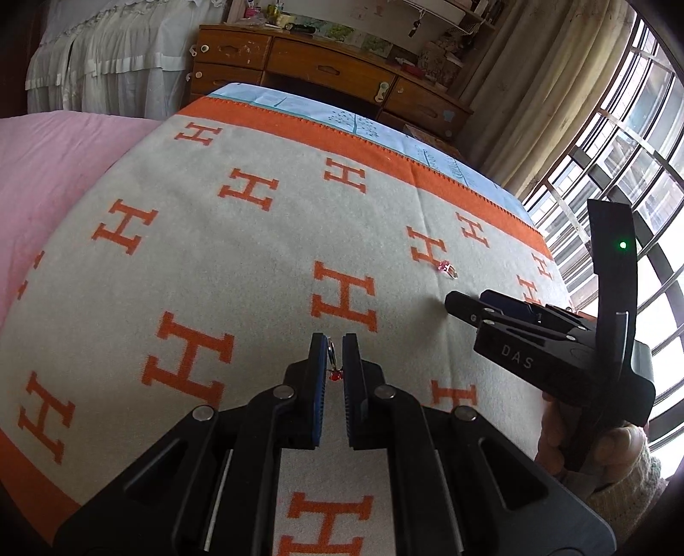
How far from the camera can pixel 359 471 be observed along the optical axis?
0.112 metres

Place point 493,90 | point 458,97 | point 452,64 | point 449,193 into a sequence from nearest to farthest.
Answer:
point 449,193 < point 493,90 < point 452,64 < point 458,97

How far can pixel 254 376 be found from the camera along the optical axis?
0.420 feet

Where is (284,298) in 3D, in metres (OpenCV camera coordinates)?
(-0.032, 0.019, 0.163)

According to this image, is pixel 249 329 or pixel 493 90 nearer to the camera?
pixel 249 329

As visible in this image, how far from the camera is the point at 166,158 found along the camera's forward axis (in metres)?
0.201

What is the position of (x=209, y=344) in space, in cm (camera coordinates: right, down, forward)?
(-7.0, 4.2, 12.9)

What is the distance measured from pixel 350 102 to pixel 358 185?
0.864m

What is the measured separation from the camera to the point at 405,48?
1027 mm

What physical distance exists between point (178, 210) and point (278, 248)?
0.283 ft

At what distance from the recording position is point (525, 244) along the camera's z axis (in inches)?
13.91

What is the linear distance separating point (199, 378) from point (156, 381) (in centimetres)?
2.5

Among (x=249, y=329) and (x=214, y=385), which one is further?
(x=249, y=329)

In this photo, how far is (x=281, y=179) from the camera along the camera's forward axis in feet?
0.755

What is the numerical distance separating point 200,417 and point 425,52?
1.588 metres

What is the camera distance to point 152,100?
2.495 ft

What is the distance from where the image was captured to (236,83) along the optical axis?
367mm

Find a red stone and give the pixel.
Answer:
(334, 364)
